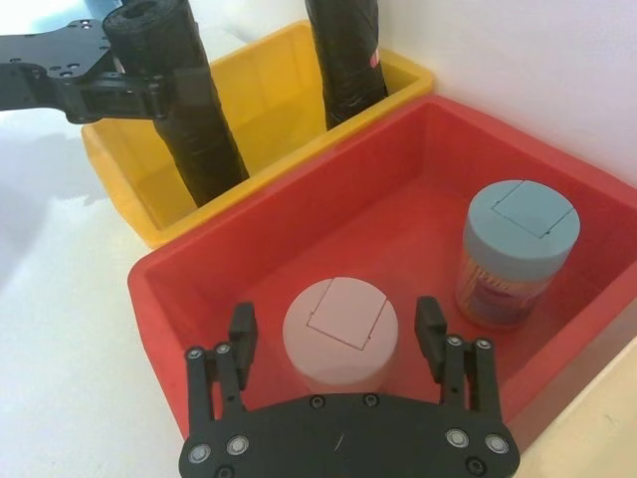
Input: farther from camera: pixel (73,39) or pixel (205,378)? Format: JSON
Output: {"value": "pixel (73,39)"}
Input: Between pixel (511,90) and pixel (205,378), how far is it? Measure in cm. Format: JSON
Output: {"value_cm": 25.5}
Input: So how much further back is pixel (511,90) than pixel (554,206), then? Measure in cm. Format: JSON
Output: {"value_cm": 7.8}
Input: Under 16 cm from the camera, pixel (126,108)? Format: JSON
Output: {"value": false}
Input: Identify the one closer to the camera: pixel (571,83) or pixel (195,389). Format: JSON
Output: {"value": "pixel (195,389)"}
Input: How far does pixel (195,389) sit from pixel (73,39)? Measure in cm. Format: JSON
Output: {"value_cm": 20.9}
